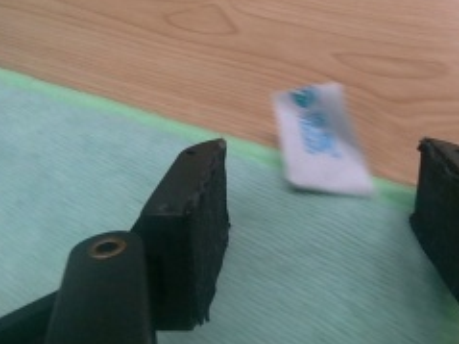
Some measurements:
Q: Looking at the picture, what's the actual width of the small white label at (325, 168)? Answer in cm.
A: 2.1 cm
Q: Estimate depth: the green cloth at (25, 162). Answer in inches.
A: 5.2 in
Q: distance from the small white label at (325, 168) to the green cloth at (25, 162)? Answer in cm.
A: 9.5 cm
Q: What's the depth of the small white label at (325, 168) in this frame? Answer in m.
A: 0.119 m
